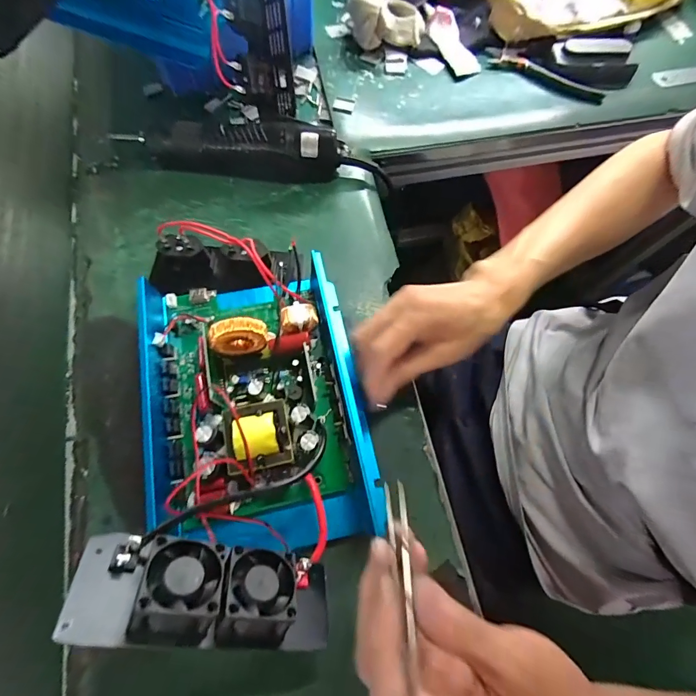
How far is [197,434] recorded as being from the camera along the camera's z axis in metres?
0.257

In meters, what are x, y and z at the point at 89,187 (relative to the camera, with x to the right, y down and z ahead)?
(-0.263, -0.164, 0.378)

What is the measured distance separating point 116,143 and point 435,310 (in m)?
0.375

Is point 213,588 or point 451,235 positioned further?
point 451,235

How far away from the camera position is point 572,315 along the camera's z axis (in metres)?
0.451

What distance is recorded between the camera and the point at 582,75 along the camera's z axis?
1.473ft

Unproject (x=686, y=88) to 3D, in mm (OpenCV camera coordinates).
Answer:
(417, -320, 458)

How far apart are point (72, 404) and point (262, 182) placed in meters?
0.274

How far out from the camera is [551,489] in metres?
0.382

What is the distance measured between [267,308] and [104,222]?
19.2 centimetres

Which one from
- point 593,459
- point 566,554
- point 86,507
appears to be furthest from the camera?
point 566,554

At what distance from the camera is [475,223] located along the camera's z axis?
1.032 m

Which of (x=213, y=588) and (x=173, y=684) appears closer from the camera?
(x=213, y=588)

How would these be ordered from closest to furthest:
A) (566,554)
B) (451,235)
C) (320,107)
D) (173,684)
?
(173,684) < (566,554) < (320,107) < (451,235)

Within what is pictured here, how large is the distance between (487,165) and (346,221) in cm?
22.6

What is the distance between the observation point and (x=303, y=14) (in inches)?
16.49

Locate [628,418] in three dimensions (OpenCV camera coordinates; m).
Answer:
(0.232, 0.058, 0.307)

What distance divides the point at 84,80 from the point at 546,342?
0.612 metres

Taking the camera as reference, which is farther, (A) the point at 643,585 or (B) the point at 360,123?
(B) the point at 360,123

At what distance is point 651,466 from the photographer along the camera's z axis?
288 millimetres

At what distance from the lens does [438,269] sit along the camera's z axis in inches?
44.32

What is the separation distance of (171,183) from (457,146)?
0.319m

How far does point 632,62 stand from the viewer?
17.62 inches
